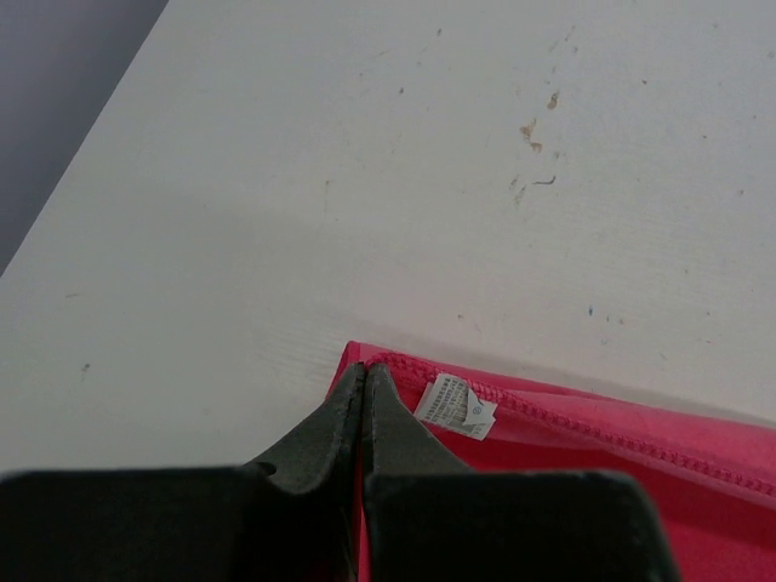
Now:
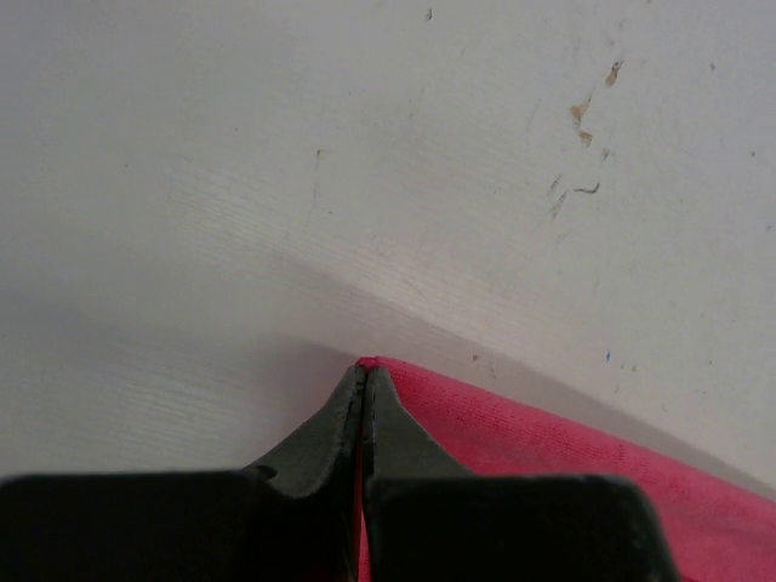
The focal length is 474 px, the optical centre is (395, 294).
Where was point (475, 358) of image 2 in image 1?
[460, 317]
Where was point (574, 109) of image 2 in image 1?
[523, 129]
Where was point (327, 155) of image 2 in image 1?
[334, 184]
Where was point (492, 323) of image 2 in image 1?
[473, 289]
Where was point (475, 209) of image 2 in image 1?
[449, 206]
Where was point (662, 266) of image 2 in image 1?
[631, 232]
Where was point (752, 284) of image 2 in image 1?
[737, 240]
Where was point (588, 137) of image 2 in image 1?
[539, 146]
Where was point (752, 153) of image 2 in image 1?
[703, 136]
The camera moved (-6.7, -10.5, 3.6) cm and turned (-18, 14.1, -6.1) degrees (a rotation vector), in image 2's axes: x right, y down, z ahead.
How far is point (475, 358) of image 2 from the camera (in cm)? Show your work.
In image 1: (460, 317)
Lens distortion: small
Without the rotation = (460, 317) rotated by (18, -14.1, 6.1) degrees = (348, 165)
Disparity in y = 165 - 358 = -193 px
Pixels from centre = 165 - 294 = -129 px
Depth = (focal length · move down - pixels from centre · move ahead) / disparity = (474 · (-10.5) - (-129) · 3.6) / (-193) = (-4977 - (-464.4)) / (-193) = -4512.6 / (-193) = 23.4 cm
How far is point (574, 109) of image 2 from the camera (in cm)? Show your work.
In image 1: (523, 129)
Lens distortion: small
Without the rotation = (523, 129) rotated by (18, -14.1, 6.1) degrees = (441, -42)
Disparity in y = -42 - 109 = -151 px
Pixels from centre = -42 - 294 = -336 px
Depth = (focal length · move down - pixels from centre · move ahead) / disparity = (474 · (-10.5) - (-336) · 3.6) / (-151) = (-4977 - (-1209.6)) / (-151) = -3767.4 / (-151) = 24.9 cm
